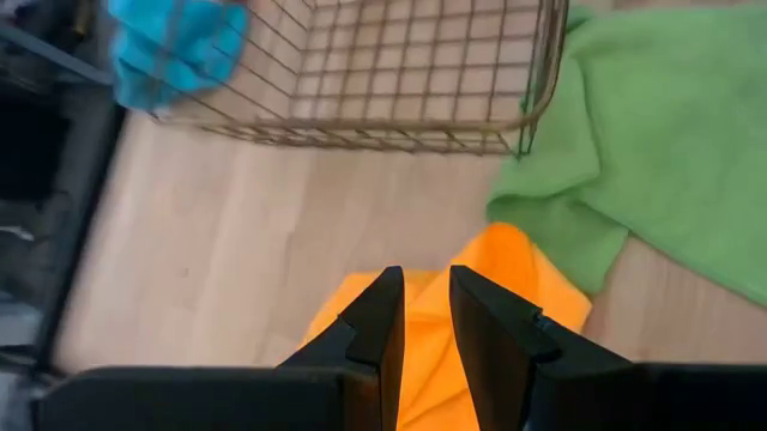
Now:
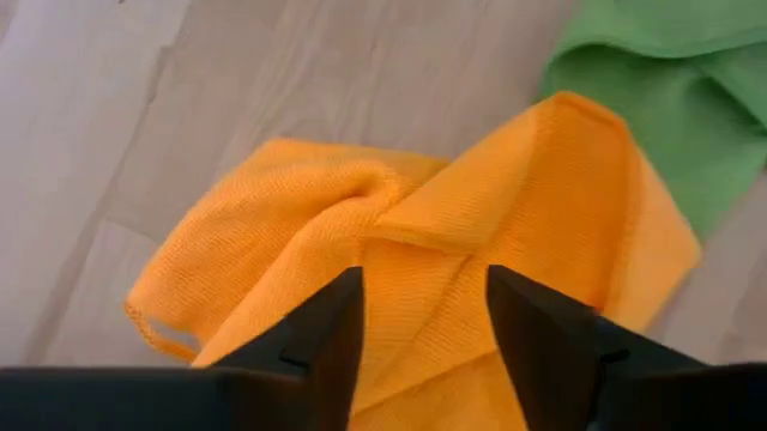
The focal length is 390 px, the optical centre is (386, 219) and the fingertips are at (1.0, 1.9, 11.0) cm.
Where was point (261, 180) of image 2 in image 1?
[347, 298]
